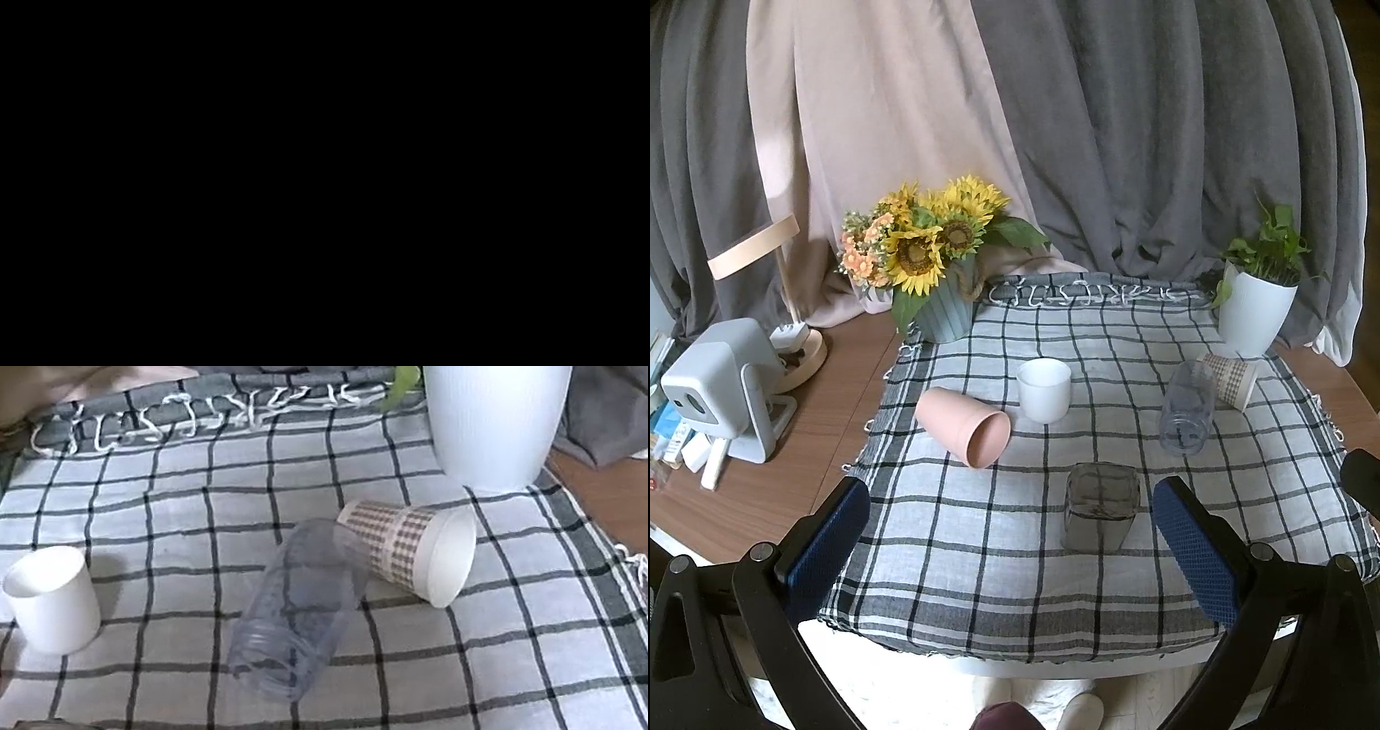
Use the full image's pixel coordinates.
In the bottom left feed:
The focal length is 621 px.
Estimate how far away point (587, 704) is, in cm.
36.8
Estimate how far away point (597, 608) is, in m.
0.424
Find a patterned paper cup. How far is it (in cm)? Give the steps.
Location: (414, 540)
Edges: (400, 588), (408, 507)
Span in the image = √((408 - 400)² + (588 - 507)²) = 81 px
Actual span ≈ 5.8 cm
Depth = focal length × actual span / span in the image = 621 × 5.8 / 81 = 44.5 cm
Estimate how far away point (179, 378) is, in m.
0.679
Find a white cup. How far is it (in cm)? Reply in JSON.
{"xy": [51, 600], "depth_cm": 41.9}
